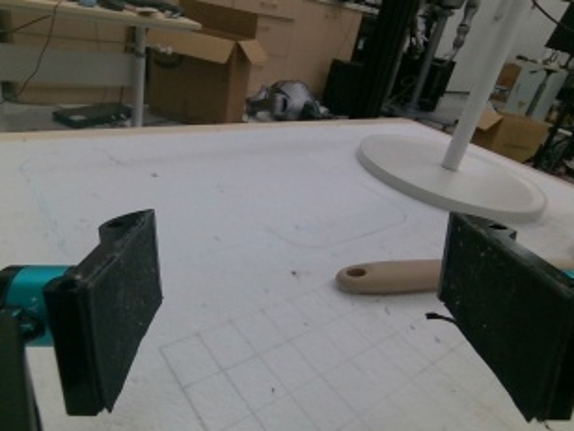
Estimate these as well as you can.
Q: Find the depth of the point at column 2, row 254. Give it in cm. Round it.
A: 21 centimetres.
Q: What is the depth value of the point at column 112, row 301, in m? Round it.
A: 0.07 metres.
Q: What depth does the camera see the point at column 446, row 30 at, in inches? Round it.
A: 148 inches.
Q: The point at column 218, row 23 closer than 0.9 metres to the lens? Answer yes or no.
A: No.
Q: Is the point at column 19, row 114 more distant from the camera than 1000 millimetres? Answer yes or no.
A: Yes.
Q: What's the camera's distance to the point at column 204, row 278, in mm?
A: 231 millimetres.
